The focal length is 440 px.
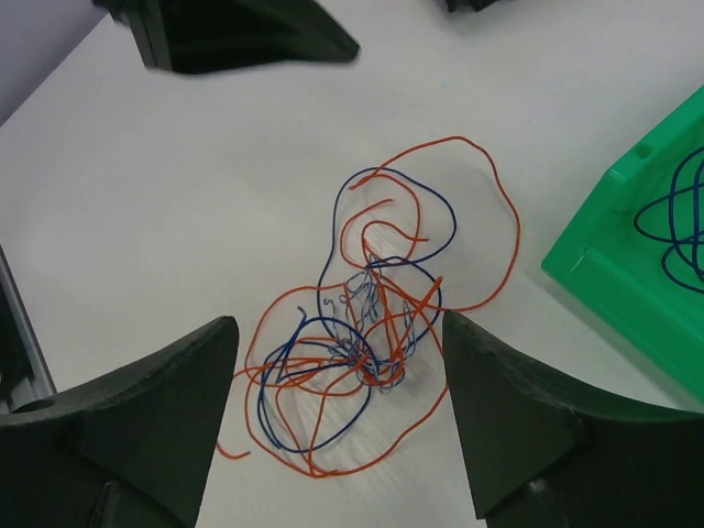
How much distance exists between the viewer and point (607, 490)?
5.7 centimetres

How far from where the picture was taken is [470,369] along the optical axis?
0.380 feet

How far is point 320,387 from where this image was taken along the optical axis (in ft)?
0.95

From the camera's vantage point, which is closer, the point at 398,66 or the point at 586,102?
the point at 586,102

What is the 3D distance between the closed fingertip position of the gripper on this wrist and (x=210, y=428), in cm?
5.2

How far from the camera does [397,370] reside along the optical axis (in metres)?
0.26

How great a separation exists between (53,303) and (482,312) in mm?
401

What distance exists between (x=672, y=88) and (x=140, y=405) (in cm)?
34.1

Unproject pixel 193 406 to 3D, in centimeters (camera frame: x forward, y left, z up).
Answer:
(10.8, 4.0, -3.5)

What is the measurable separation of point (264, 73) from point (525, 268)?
30.7 centimetres

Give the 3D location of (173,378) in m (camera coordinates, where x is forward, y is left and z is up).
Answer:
(0.097, 0.041, -0.025)

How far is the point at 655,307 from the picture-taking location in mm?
199

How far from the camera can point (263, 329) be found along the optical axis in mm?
323

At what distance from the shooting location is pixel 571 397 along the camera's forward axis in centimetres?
7.6

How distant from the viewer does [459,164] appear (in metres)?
0.31

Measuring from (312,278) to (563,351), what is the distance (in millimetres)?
173

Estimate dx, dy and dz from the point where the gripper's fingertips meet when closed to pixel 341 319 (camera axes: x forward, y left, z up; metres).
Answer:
(0.153, 0.004, -0.017)

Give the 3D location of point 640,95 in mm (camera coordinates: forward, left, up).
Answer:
(280, -187, 112)

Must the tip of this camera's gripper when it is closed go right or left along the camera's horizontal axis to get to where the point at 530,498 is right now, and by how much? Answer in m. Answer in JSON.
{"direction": "right", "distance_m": 0.037}

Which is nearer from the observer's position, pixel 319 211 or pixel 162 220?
pixel 319 211

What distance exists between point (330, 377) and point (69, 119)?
469 mm

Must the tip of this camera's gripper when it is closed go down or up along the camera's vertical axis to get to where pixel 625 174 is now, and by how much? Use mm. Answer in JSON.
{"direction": "up", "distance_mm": 60}

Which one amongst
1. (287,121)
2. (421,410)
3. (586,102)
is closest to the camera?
(421,410)

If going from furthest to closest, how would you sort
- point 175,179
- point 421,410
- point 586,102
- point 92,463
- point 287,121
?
1. point 175,179
2. point 287,121
3. point 586,102
4. point 421,410
5. point 92,463

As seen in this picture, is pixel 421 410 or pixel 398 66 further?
pixel 398 66

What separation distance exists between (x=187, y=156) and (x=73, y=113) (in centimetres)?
21.8

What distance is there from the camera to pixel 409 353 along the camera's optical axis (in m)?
0.28
